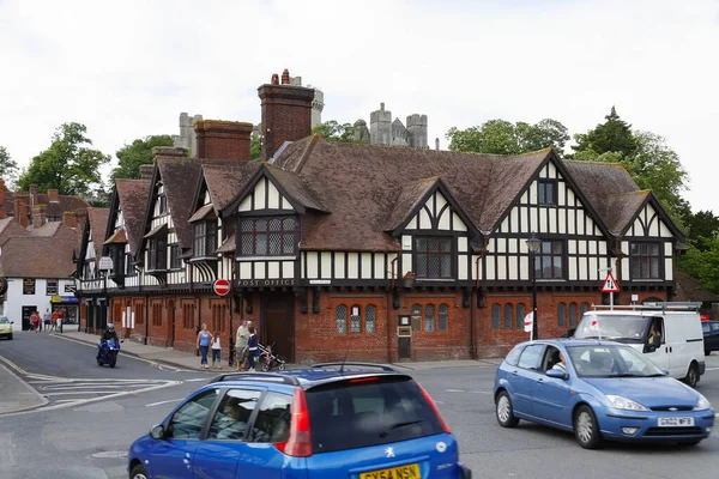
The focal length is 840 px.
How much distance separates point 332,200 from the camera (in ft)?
109

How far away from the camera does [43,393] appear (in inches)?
866

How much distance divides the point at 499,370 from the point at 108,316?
148 ft

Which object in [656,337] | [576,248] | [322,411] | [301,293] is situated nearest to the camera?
[322,411]

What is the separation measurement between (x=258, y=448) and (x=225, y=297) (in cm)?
2837

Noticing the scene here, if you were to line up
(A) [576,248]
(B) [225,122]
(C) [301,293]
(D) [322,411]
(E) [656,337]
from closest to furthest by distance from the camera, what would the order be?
(D) [322,411], (E) [656,337], (C) [301,293], (A) [576,248], (B) [225,122]

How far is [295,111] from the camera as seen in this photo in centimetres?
3912

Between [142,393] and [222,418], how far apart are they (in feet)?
49.2

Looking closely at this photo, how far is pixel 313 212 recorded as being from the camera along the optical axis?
31828 millimetres

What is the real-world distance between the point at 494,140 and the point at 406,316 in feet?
111

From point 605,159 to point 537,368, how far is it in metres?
44.5

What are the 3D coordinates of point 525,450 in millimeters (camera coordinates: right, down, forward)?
(2339, 2981, 11773)

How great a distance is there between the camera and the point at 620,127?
217 ft

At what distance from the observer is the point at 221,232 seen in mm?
33969

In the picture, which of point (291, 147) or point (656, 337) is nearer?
point (656, 337)

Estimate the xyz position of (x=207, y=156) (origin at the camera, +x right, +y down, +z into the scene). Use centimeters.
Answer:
(-801, -440, 4412)

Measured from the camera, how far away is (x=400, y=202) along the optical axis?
34000mm

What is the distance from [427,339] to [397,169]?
25.4 feet

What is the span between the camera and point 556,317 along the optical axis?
36312mm

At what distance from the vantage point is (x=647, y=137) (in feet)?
216

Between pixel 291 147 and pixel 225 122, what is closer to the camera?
pixel 291 147

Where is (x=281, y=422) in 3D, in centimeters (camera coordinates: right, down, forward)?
(-62, 143, 655)

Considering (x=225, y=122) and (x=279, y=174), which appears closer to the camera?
(x=279, y=174)
